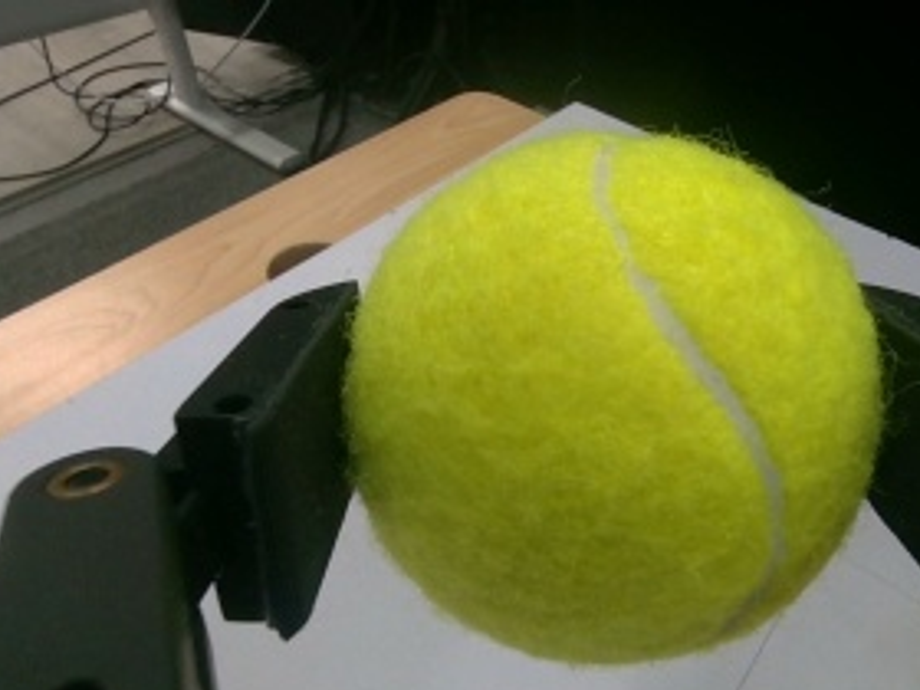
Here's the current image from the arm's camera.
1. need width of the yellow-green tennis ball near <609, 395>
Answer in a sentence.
In reality, the yellow-green tennis ball near <609, 395> is 2.6 inches wide.
